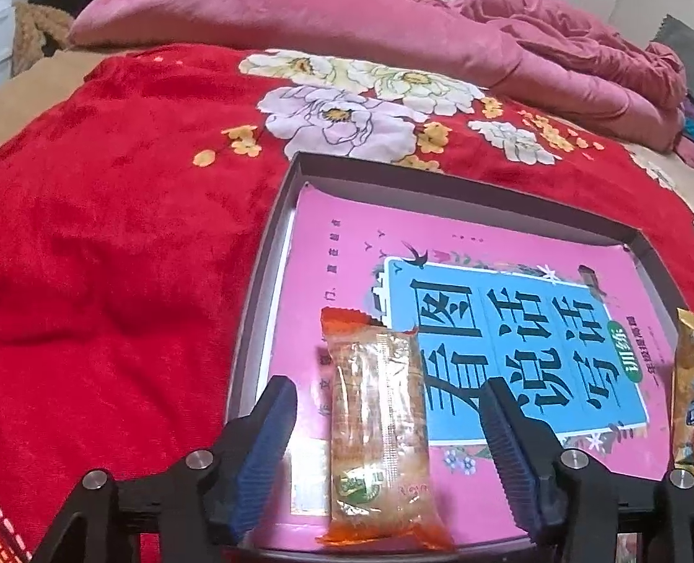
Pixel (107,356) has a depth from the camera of 16.3 cm.
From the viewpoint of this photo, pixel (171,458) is 13.2 cm away.
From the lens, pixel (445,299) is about 21.6 cm away.
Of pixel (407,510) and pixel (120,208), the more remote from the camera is pixel (120,208).
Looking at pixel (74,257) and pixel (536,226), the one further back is pixel (536,226).
